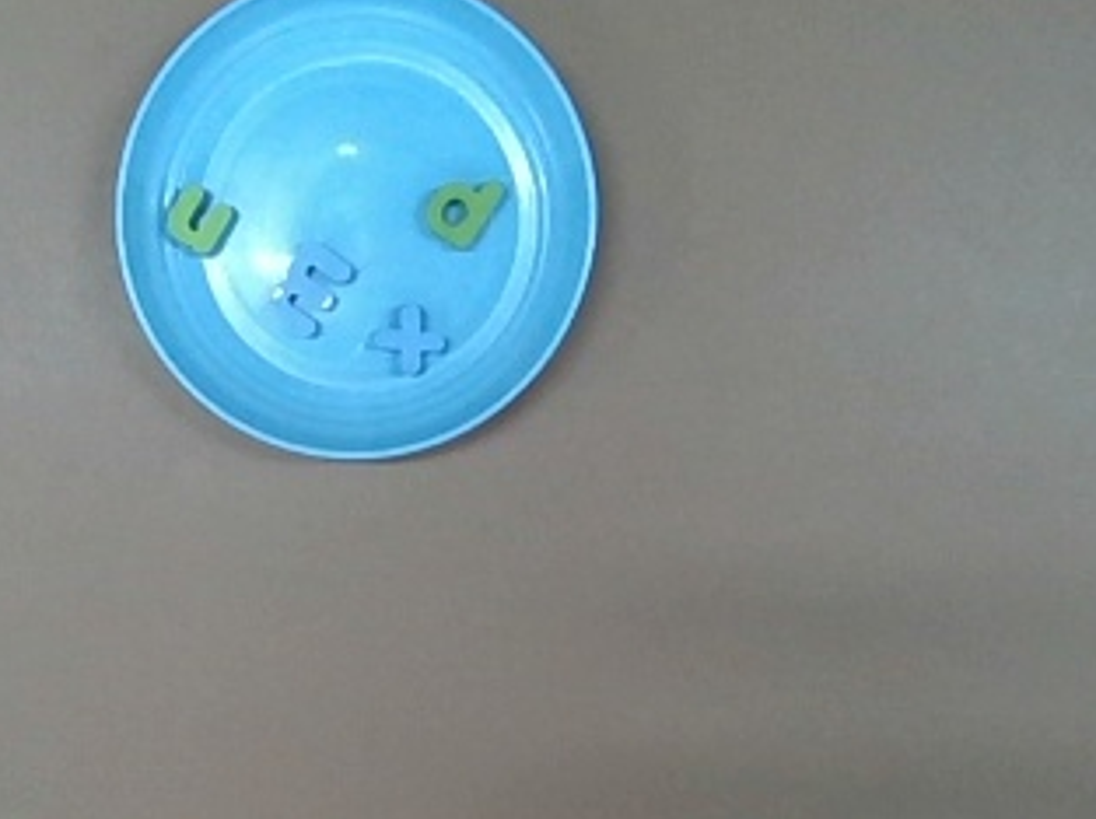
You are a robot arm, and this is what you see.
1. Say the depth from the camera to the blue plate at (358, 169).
about 57.6 cm
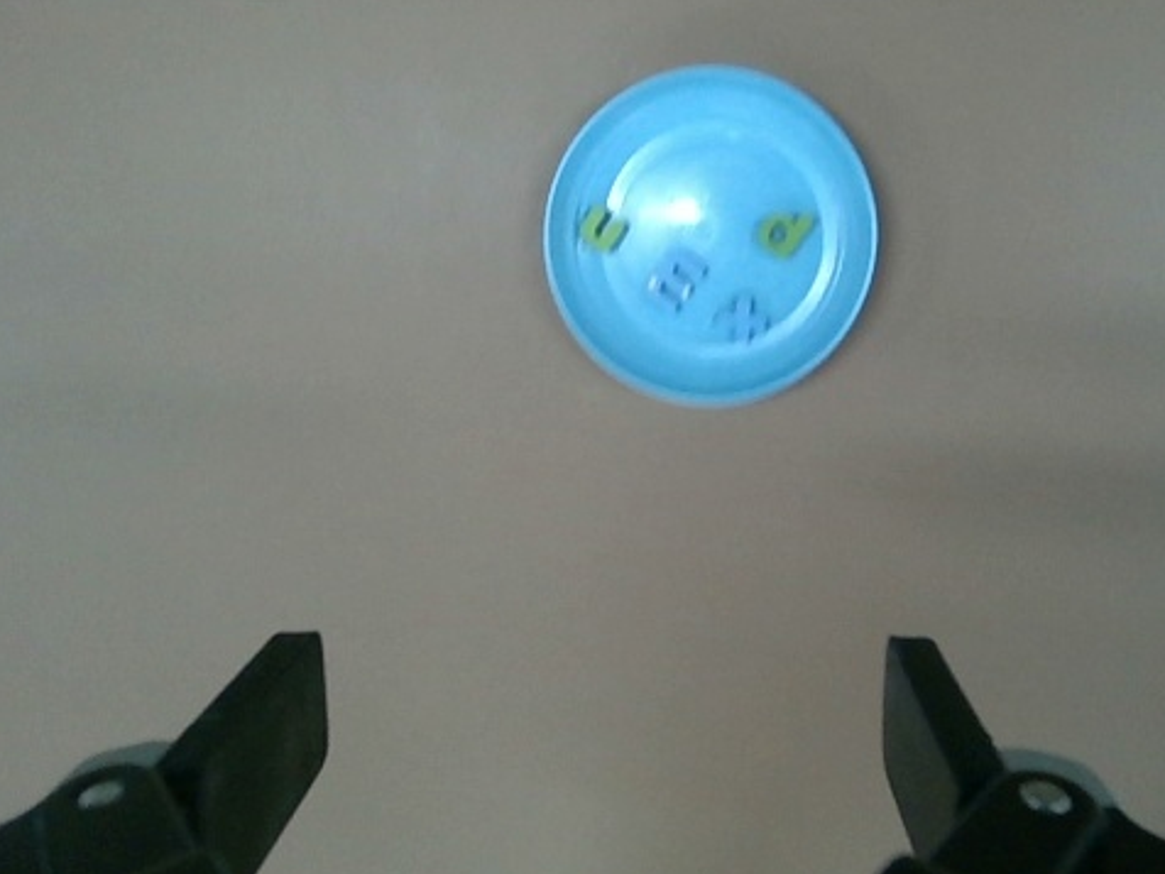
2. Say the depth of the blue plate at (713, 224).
about 58.4 cm
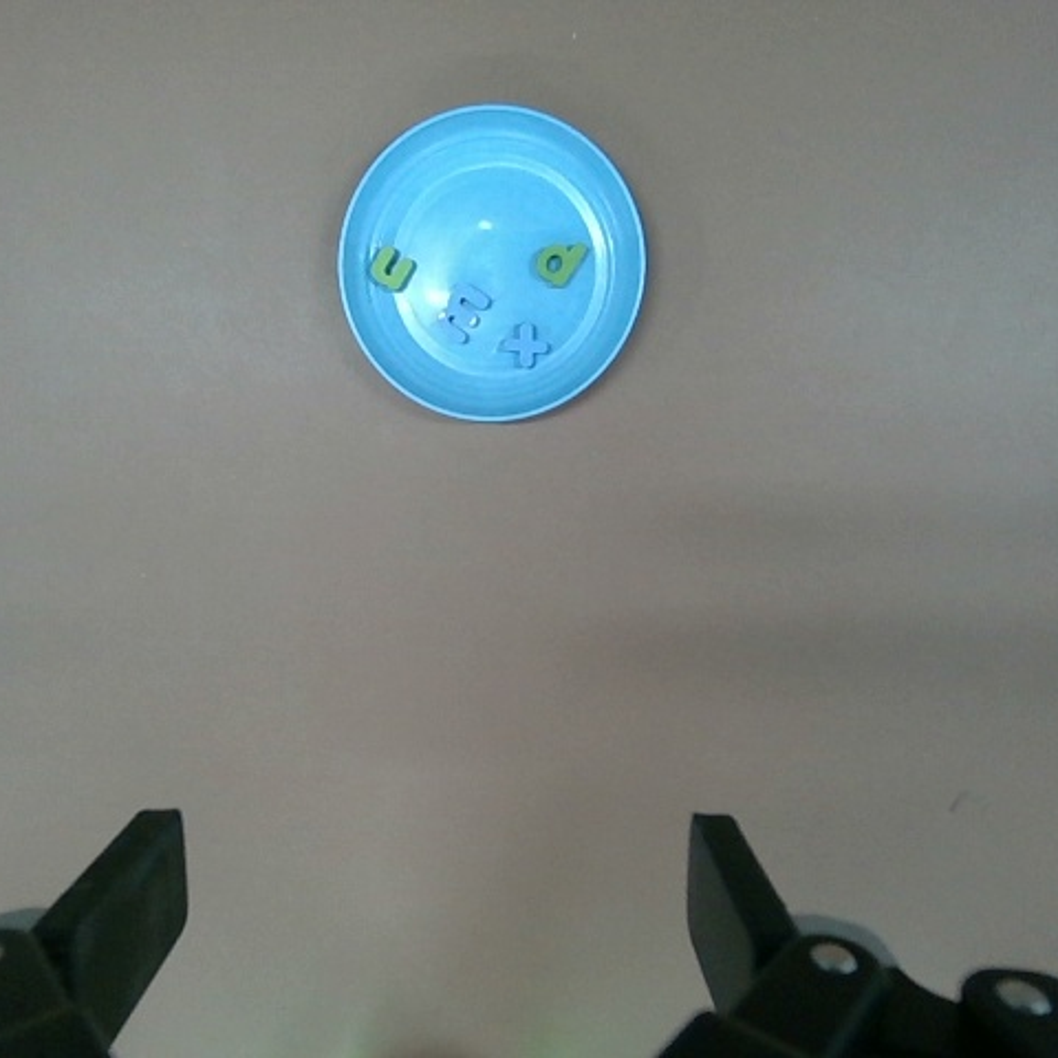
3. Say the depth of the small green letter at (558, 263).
about 56.7 cm
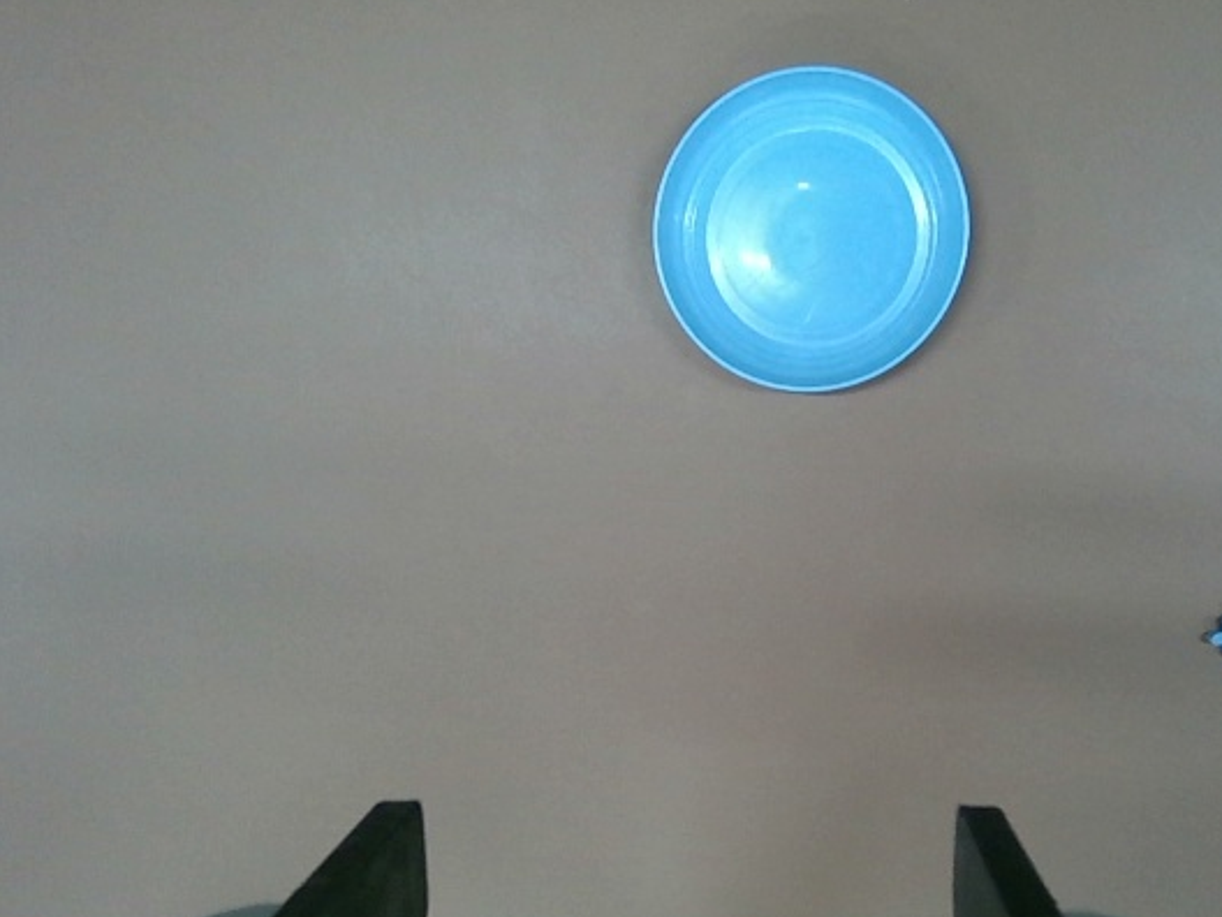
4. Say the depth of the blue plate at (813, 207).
about 58.1 cm
